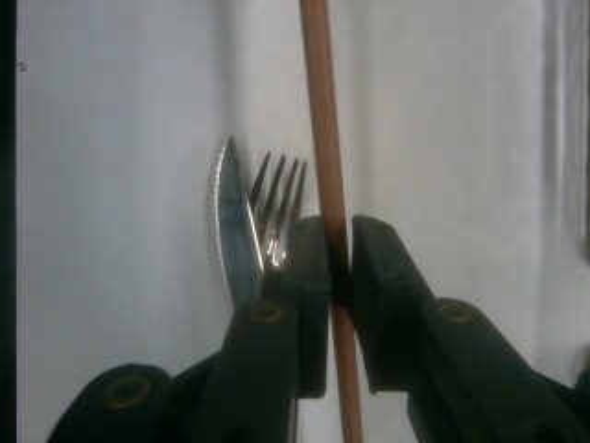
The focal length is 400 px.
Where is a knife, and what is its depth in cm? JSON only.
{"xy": [235, 231], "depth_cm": 14.7}
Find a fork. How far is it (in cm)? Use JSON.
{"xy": [277, 216], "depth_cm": 16.1}
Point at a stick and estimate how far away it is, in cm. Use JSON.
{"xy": [336, 216], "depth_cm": 9.0}
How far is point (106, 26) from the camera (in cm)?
14.8
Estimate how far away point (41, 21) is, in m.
0.143
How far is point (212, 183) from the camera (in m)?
0.156
